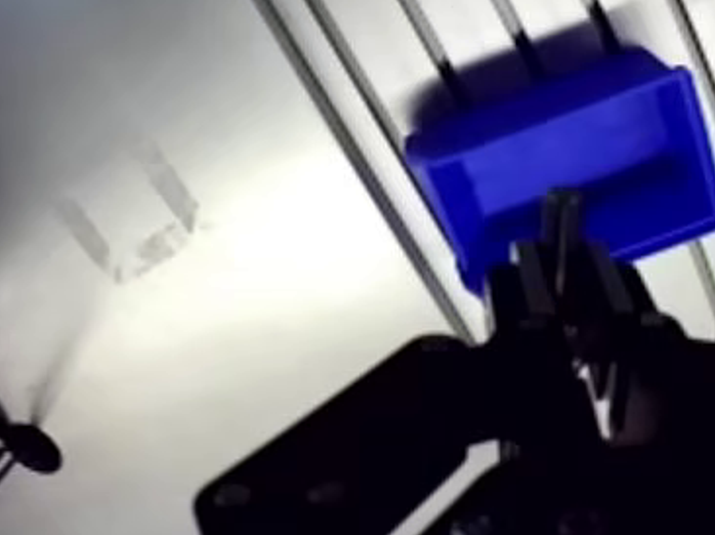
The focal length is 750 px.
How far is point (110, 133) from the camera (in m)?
0.466
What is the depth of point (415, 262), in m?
0.505
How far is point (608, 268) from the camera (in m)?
0.160
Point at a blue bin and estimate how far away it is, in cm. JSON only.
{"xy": [600, 135], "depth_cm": 47.7}
